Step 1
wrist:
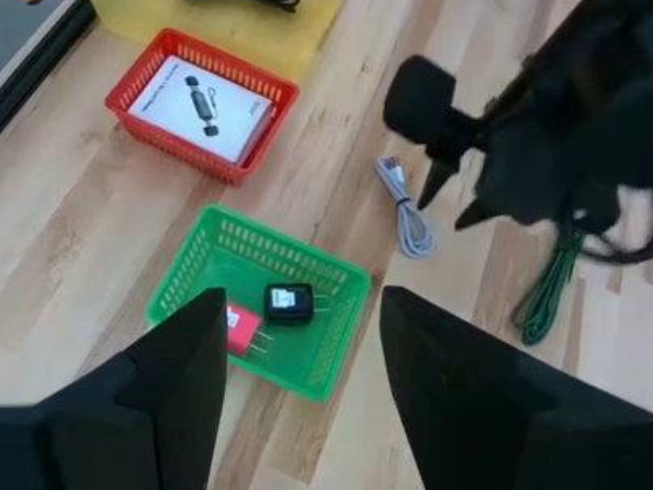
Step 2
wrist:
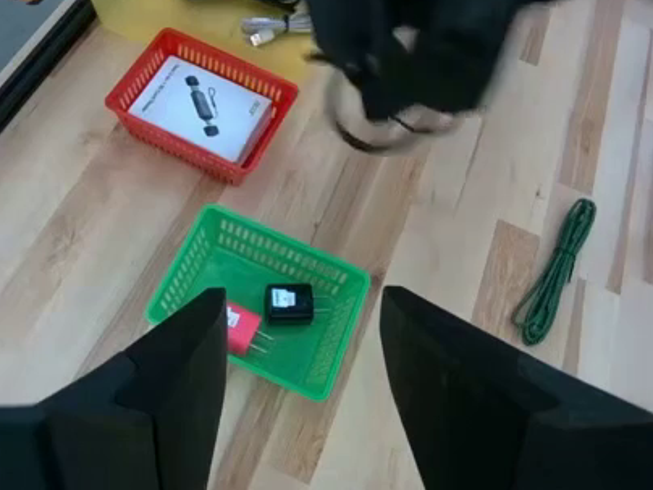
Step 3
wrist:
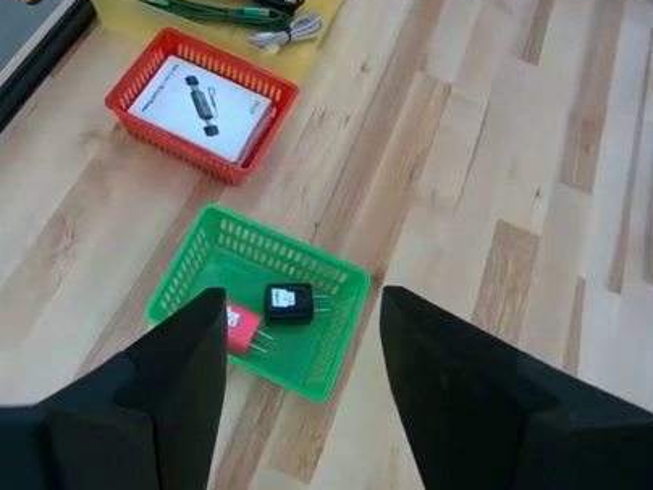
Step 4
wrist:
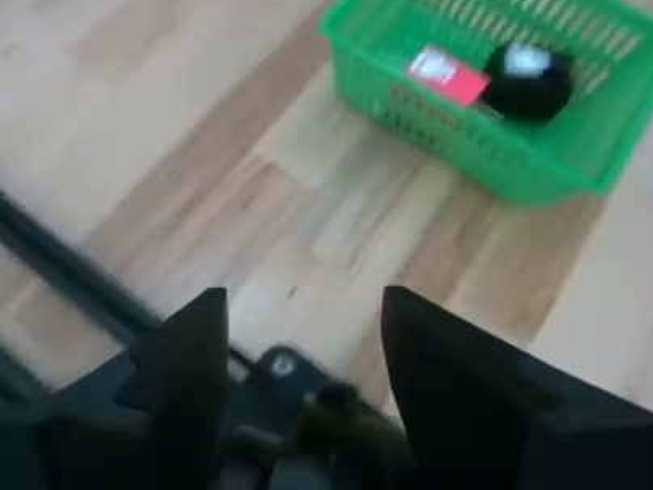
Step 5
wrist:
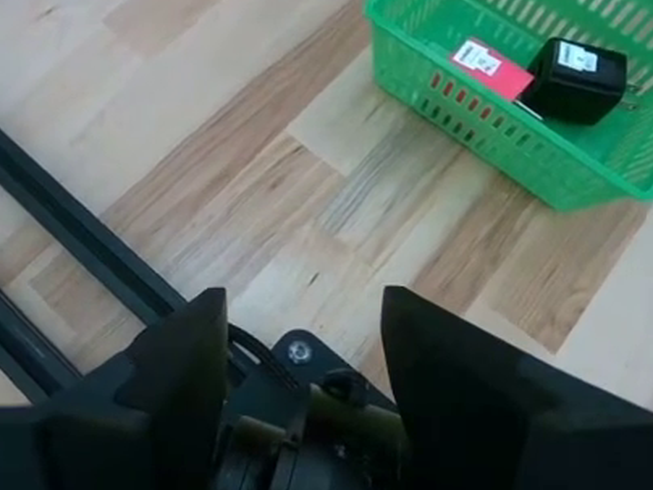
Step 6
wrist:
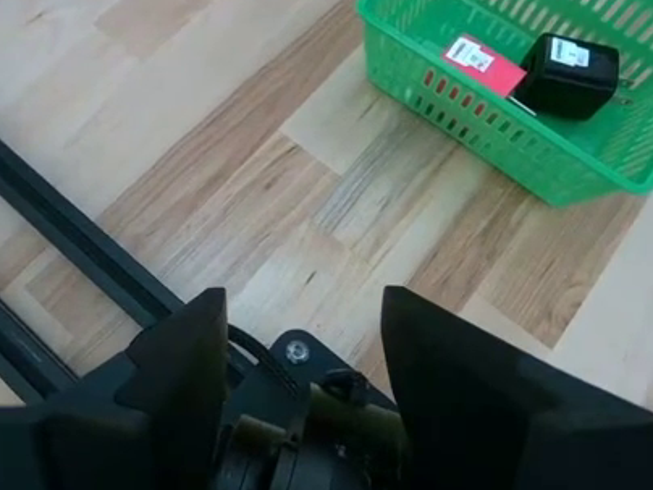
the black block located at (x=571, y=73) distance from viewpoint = 0.262 meters
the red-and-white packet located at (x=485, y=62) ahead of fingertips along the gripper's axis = 0.178 meters
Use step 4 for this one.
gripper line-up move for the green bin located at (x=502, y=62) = right by 0.117 meters, then up by 0.040 meters
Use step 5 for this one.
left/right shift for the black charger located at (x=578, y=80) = right by 0.148 meters
